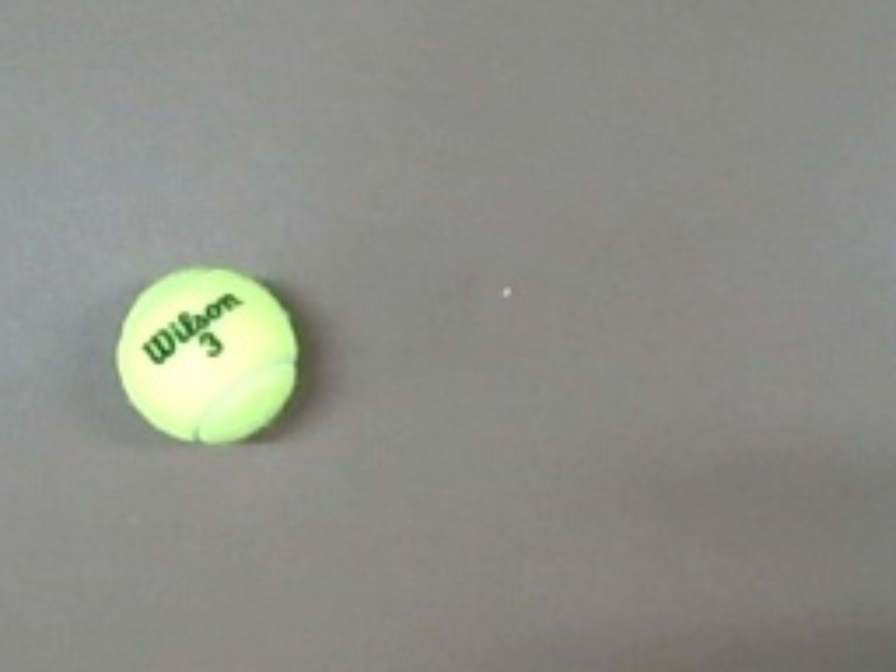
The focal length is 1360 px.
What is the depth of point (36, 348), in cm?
56.4
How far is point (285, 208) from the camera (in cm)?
56.2
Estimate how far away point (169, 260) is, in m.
0.562
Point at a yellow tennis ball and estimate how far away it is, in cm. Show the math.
Pixel: (204, 355)
Edges: (117, 357), (295, 357)
Size in the image = 295 − 117 = 178 px
Actual size ≈ 6.7 cm
Depth = focal length × actual size ÷ size in the image = 1360 × 6.7 ÷ 178 = 51.2 cm
